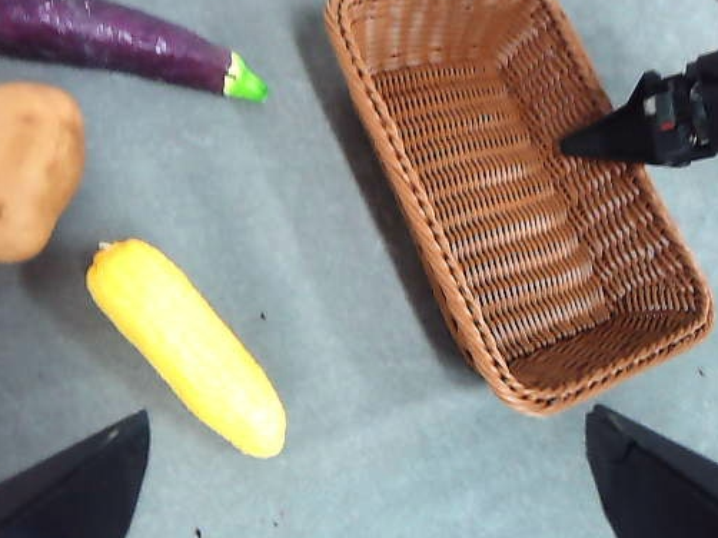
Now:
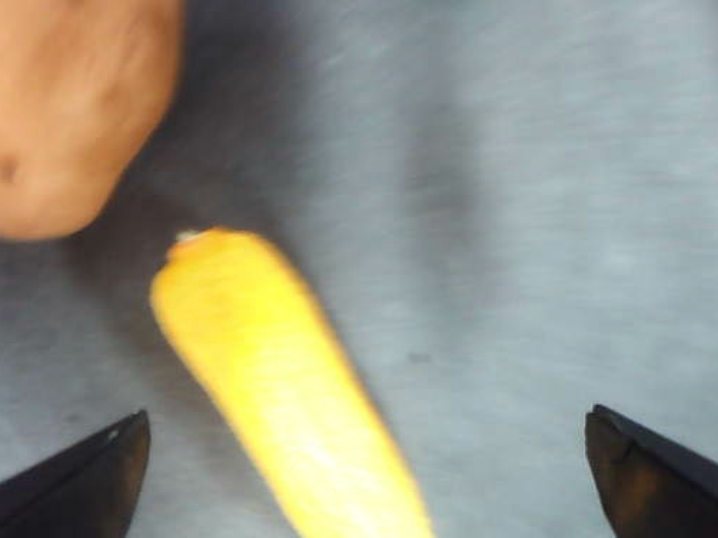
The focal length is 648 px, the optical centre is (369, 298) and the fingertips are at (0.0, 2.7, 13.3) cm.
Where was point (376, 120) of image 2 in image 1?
[211, 182]
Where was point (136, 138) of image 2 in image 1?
[65, 195]
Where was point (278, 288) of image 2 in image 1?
[164, 265]
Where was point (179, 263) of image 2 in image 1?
[101, 259]
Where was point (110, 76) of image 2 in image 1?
[51, 156]
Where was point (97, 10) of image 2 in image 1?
[41, 125]
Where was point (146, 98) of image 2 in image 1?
[70, 170]
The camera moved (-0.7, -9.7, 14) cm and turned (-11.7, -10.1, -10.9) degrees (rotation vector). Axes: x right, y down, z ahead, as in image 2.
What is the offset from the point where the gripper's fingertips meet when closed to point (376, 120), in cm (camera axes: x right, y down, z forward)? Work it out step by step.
Match in image 1: (211, 182)
Lens distortion: small
Without the rotation = (211, 182) rotated by (11.7, 10.1, 10.9) degrees = (360, 25)
Parallax in y = 25 − 120 = -95 px
Pixels from centre = 25 − 298 = -273 px
Depth = (focal length × move down − pixels from centre × move ahead) / parallax = (648 × (-9.7) − (-273) × 14) / (-95) = (-6285.6 − (-3822)) / (-95) = -2463.6 / (-95) = 25.9 cm
Right of the camera = (x − centre x) × depth / focal length = (376 − 369) × 25.9 / 648 = 0.3 cm
Down from the camera = (y − centre y) × depth / focal length = (120 − 298) × 25.9 / 648 = -7.1 cm
Offset = (right, down, depth) − fingertips = (0.3, -7.1, 25.9) − (0.0, 2.7, 13.3) = (0.3, -9.8, 12.6) cm
Between the fingers? no
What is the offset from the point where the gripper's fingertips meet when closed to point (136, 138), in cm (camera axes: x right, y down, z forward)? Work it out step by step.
Match in image 1: (65, 195)
Lens distortion: small
Without the rotation = (65, 195) rotated by (11.7, 10.1, 10.9) degrees = (217, 18)
Parallax in y = 18 − 138 = -120 px
Pixels from centre = 18 − 298 = -280 px
Depth = (focal length × move down − pixels from centre × move ahead) / parallax = (648 × (-9.7) − (-280) × 14) / (-120) = (-6285.6 − (-3920)) / (-120) = -2365.6 / (-120) = 19.7 cm
Right of the camera = (x − centre x) × depth / focal length = (136 − 369) × 19.7 / 648 = -7.1 cm
Down from the camera = (y − centre y) × depth / focal length = (138 − 298) × 19.7 / 648 = -4.9 cm
Offset = (right, down, depth) − fingertips = (-7.1, -4.9, 19.7) − (0.0, 2.7, 13.3) = (-7.1, -7.6, 6.4) cm
Between the fingers? no
